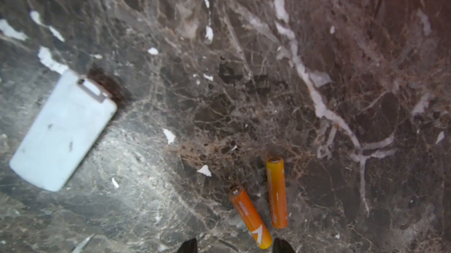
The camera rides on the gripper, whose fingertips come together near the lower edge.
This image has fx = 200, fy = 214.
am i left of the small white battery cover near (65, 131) no
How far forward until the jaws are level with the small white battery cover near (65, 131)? 26 millimeters
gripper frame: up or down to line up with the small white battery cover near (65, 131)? up
